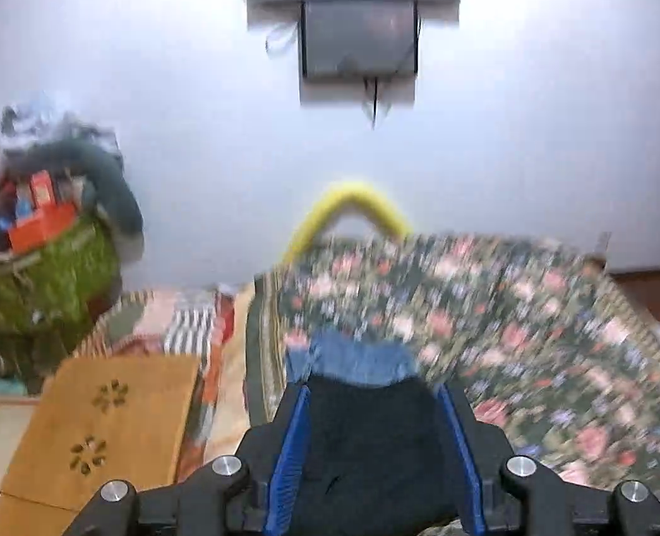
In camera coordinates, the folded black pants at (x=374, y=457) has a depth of 0.40 m.
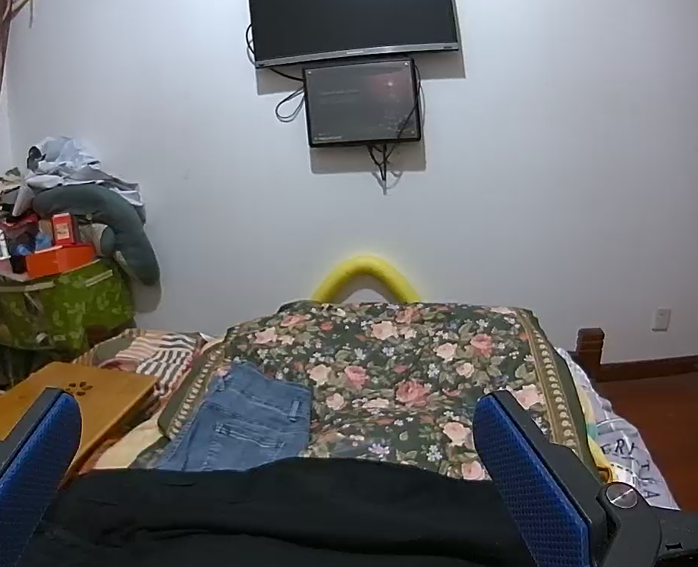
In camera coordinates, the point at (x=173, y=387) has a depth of 1.06 m.
